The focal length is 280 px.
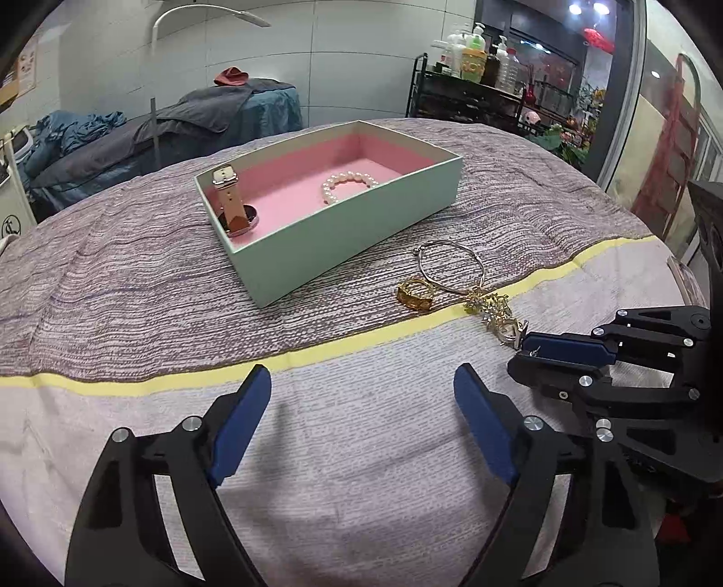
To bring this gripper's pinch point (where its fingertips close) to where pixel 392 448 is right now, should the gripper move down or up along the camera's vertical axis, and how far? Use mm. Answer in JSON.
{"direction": "down", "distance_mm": 36}

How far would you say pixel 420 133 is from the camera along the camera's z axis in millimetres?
386

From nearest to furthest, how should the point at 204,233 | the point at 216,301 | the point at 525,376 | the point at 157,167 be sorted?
the point at 525,376 → the point at 216,301 → the point at 204,233 → the point at 157,167

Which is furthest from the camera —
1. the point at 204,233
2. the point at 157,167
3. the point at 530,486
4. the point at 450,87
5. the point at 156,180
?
the point at 450,87

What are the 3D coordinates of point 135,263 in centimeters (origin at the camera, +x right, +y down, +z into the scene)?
(-20.5, -2.5, 19.1)

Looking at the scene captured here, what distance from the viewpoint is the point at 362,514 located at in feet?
0.287

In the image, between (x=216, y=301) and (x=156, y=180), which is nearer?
(x=216, y=301)

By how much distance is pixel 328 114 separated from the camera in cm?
117.1

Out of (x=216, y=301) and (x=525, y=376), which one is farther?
(x=216, y=301)

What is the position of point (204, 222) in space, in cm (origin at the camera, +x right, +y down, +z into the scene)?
(-15.4, -6.8, 23.7)

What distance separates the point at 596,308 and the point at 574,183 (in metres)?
0.363

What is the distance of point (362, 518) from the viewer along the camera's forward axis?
86 mm

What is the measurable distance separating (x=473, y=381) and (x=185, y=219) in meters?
0.286

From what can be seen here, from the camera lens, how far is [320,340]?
0.504 feet

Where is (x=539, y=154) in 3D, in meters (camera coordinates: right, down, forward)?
(0.341, -0.261, 0.401)

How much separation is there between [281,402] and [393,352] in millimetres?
65

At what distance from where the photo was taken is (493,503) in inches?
3.39

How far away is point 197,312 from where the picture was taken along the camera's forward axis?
6.52 inches

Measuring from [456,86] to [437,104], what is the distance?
3.71 inches

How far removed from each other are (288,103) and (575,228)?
3.433ft

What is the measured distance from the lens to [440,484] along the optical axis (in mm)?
96

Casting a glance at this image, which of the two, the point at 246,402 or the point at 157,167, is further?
the point at 157,167

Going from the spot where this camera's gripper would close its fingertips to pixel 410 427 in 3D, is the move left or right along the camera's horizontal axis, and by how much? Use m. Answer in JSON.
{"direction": "right", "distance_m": 0.023}

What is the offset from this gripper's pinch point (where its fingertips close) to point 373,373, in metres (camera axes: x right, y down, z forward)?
(0.007, 0.007, 0.008)

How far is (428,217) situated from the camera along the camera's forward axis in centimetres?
23.2

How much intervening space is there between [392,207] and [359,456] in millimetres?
158

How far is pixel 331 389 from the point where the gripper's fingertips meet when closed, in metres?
0.020
